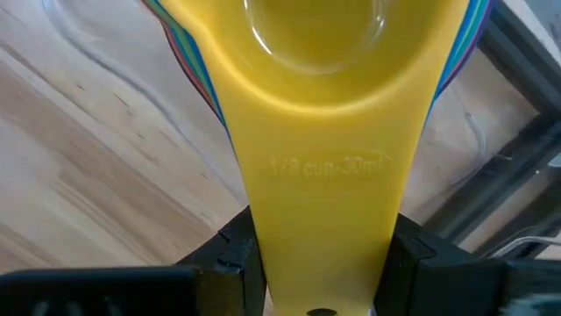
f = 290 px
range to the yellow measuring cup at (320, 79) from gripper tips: 58mm
